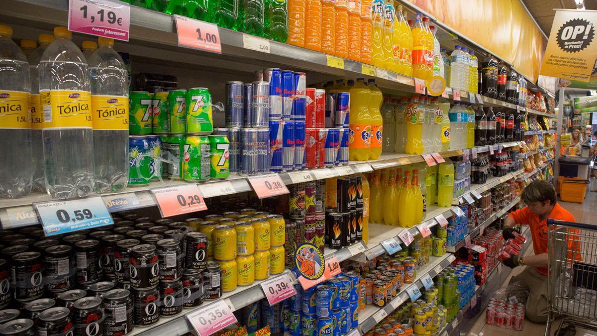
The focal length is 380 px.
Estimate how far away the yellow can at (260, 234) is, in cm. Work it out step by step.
Edge pixels: (260, 217), (263, 251)
Physical size ≈ 13.8 cm
Size in pixels = √((263 - 260)² + (251 - 217)²) = 34 px
Distance from the camera = focal length × physical size / size in pixels = 380 × 13.8 / 34 = 154.2 cm
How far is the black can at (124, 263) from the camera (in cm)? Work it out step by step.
Edge pixels: (130, 238), (118, 282)
Physical size ≈ 14.6 cm
Size in pixels = √((130 - 118)² + (282 - 238)²) = 46 px
Distance from the camera = focal length × physical size / size in pixels = 380 × 14.6 / 46 = 120.6 cm
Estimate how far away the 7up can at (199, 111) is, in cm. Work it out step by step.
Edge pixels: (198, 87), (200, 135)
Physical size ≈ 16.8 cm
Size in pixels = √((200 - 198)² + (135 - 87)²) = 48 px
Distance from the camera = focal length × physical size / size in pixels = 380 × 16.8 / 48 = 133.0 cm
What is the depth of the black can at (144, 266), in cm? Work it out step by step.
Edge pixels: (144, 243), (144, 289)
Physical size ≈ 14.3 cm
Size in pixels = 289 - 243 = 46 px
Distance from the camera = focal length × physical size / size in pixels = 380 × 14.3 / 46 = 118.1 cm
